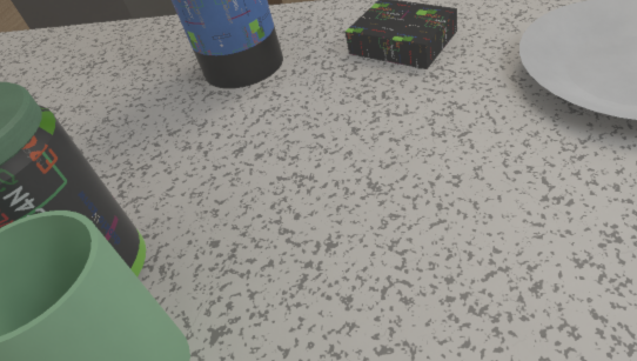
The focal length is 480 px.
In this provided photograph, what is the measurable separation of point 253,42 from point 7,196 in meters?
0.277

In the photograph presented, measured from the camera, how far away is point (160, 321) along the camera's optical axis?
280 mm

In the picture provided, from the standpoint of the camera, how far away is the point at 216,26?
0.463m

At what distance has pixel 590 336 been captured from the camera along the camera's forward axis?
26.1 centimetres

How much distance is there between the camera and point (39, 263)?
275 millimetres

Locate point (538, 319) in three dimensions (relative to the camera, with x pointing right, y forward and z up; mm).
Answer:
(130, 275, -81)

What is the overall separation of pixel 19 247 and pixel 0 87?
9.5 cm

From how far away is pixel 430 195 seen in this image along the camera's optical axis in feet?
1.172

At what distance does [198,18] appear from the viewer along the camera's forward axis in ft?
1.510

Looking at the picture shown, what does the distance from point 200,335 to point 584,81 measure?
372 millimetres

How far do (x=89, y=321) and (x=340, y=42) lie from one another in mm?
398

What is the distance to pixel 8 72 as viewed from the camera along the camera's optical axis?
633mm

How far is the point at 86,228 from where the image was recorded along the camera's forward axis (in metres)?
0.254

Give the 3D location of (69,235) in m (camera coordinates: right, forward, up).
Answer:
(-0.125, 0.267, -0.028)

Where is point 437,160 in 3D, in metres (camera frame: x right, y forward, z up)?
(0.097, 0.381, 0.016)

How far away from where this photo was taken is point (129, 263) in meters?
0.347
